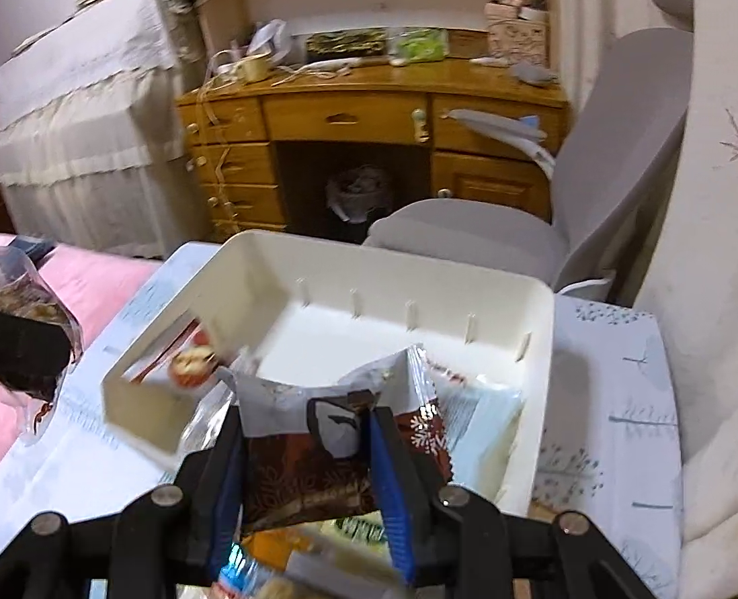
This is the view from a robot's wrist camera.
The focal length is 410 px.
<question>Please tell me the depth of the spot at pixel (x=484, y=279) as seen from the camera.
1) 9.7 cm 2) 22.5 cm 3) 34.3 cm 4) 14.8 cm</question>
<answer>3)</answer>
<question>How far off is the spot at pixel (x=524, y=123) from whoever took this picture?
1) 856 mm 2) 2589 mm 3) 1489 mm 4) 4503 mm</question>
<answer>1)</answer>
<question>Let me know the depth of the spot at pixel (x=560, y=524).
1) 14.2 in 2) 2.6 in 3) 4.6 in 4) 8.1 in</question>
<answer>2)</answer>
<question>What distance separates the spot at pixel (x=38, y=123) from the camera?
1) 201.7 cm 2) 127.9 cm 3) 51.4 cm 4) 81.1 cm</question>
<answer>2)</answer>
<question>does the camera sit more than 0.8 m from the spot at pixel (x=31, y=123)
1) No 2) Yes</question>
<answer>2)</answer>
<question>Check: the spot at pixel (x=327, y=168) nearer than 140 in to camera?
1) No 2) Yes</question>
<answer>2)</answer>
